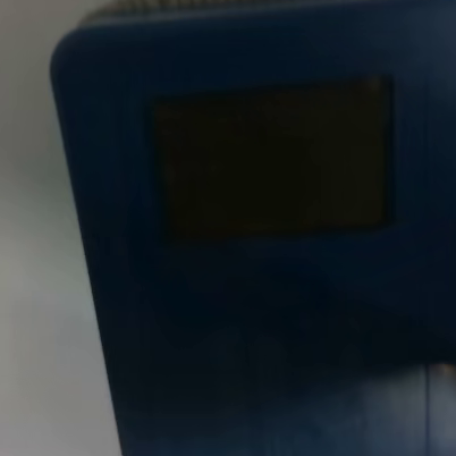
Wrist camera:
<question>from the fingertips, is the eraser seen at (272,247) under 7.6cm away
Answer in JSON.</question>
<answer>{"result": true}</answer>
